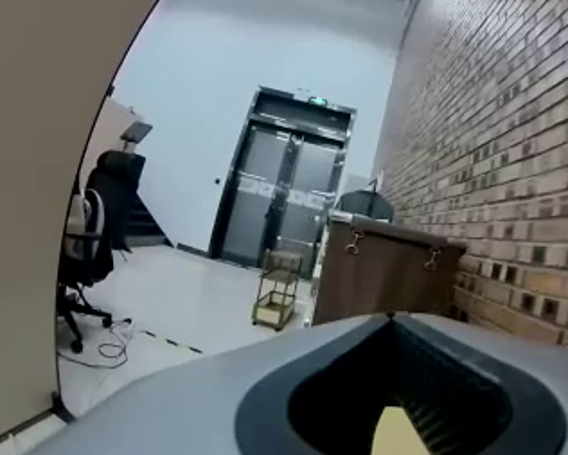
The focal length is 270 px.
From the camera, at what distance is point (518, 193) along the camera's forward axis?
1.823ft

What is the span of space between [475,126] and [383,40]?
458.3cm

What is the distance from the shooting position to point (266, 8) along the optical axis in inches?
173.49

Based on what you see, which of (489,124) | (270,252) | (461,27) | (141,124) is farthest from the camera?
(141,124)

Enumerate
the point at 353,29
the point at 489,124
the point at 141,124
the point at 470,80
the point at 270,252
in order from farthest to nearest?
the point at 353,29
the point at 141,124
the point at 270,252
the point at 470,80
the point at 489,124

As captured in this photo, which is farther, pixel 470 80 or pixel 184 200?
pixel 184 200

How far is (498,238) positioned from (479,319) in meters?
0.261

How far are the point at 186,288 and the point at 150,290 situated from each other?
0.411 meters

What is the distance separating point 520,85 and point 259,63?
4770 mm

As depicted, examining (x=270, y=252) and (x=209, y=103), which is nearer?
(x=270, y=252)

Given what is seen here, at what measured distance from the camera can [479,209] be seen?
0.769 m

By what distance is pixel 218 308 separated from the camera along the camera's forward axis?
274.2 centimetres

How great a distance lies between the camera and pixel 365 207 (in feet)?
6.896

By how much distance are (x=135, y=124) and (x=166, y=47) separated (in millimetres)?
2499

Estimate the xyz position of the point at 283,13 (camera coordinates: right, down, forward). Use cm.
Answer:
(-29.9, -398.1, 436.5)

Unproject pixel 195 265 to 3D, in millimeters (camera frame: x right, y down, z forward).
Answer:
(-1288, 546, 4136)

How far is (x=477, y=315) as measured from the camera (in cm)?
67.8

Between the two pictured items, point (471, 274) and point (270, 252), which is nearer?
point (471, 274)

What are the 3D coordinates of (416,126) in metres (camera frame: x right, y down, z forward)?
(1.026, -0.814, 1.894)

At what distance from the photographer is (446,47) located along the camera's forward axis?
1.382m

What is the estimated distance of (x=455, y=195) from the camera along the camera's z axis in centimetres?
98.4

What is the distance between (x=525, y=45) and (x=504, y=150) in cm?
39.3

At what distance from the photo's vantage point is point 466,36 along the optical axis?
1.054 m
